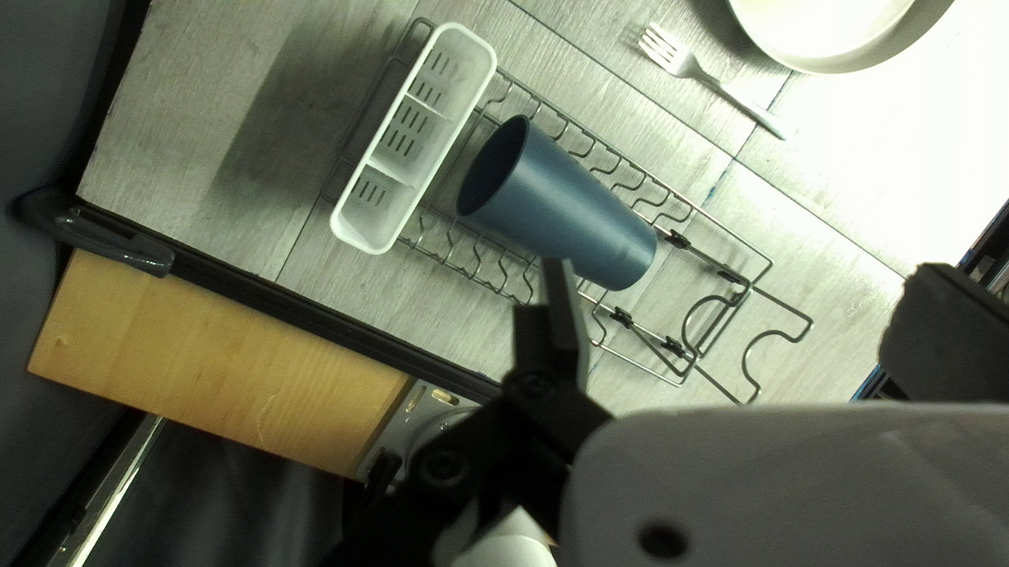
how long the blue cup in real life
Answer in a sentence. The longest side of the blue cup is approximately 15.9 cm.
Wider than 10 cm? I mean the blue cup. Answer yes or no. no
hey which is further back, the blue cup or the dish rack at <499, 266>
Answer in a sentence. Of the two, the blue cup and the dish rack at <499, 266>, the farther is the dish rack.
